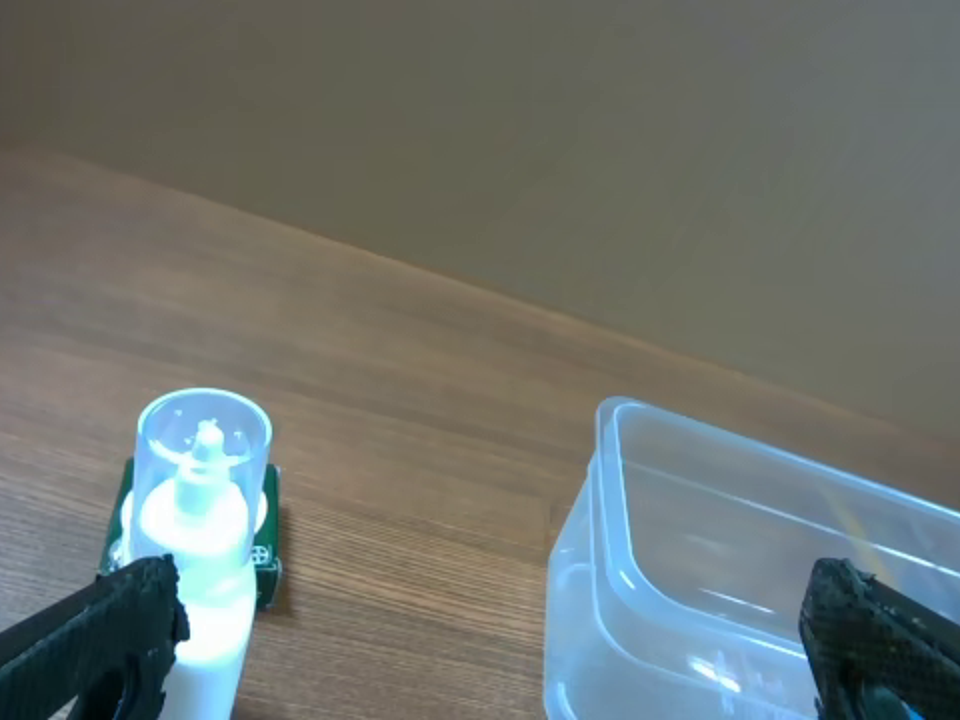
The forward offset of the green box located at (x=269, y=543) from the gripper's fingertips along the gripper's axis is 13.6 centimetres.
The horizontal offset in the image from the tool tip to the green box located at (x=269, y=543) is 9.2 centimetres to the left.
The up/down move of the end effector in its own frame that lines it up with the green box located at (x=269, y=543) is 11.3 centimetres down.
